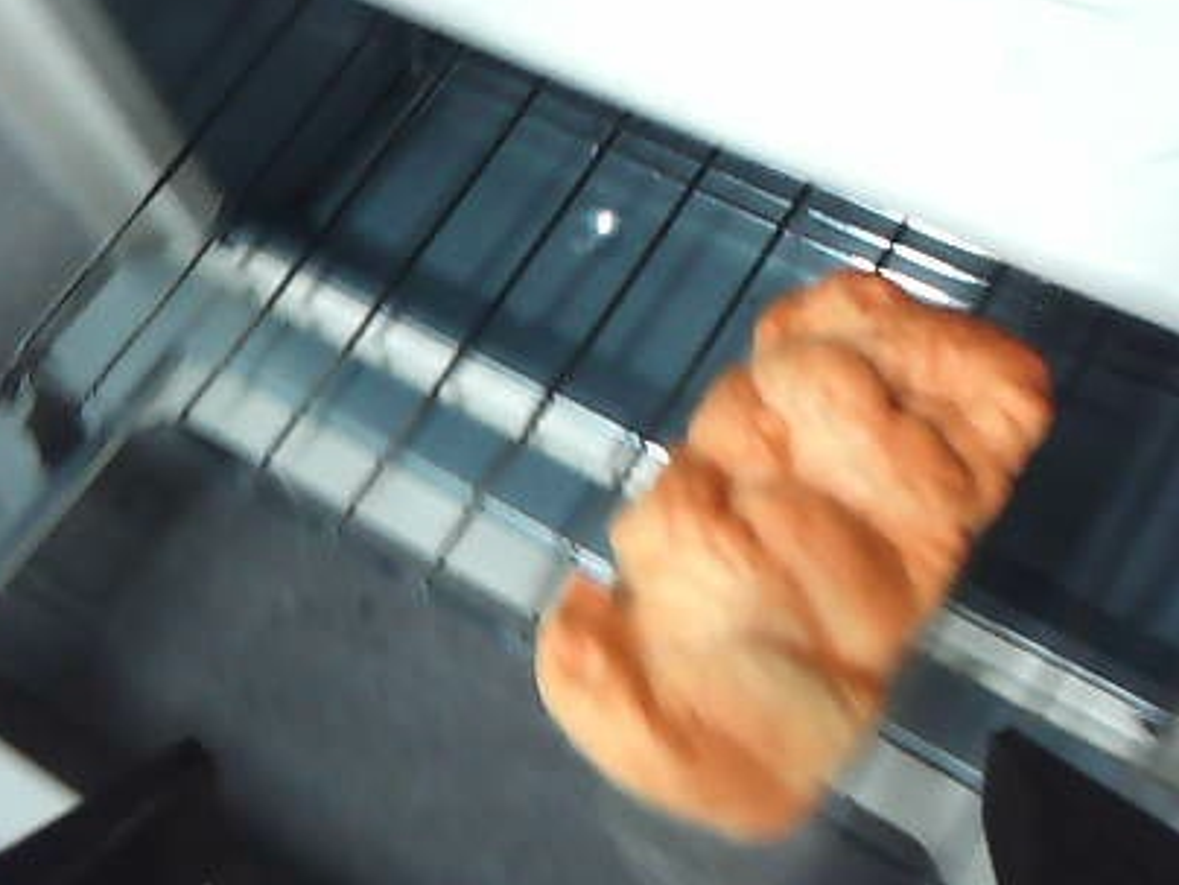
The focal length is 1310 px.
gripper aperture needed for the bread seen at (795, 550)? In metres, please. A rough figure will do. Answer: 0.05 metres
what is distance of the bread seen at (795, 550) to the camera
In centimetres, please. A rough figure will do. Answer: 21 centimetres
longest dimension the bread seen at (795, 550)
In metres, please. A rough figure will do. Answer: 0.10 metres
